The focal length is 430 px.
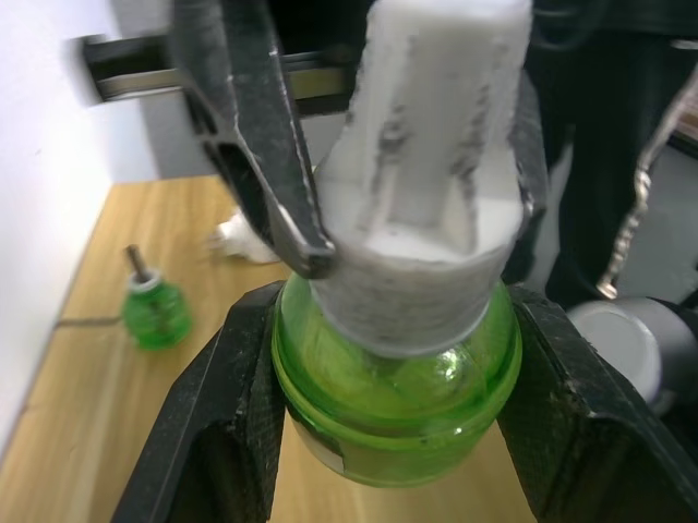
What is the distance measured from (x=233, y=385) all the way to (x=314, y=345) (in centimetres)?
1.2

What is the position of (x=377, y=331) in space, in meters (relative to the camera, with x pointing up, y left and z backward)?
(-0.010, -0.004, -0.055)

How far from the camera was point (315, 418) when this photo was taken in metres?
0.063

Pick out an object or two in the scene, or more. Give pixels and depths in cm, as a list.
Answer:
- liquid bottle [153, 309]: 29.8 cm

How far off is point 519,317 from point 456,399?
0.021 m

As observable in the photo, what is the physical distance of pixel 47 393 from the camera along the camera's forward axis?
12.07 inches

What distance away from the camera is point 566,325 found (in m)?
0.070

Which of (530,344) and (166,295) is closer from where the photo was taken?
(530,344)

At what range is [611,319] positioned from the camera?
1.014 ft

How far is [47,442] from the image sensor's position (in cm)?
27.8

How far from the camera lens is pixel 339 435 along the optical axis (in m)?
0.061

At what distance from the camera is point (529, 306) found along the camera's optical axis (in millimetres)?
74

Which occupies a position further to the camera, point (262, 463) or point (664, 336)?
point (664, 336)

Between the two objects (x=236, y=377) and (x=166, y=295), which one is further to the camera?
(x=166, y=295)

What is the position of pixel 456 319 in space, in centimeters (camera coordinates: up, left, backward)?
(-0.8, -1.4, -5.6)

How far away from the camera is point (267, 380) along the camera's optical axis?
0.067 metres

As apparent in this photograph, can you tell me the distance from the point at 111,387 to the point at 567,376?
1.070ft

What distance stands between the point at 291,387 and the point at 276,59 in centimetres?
4.8
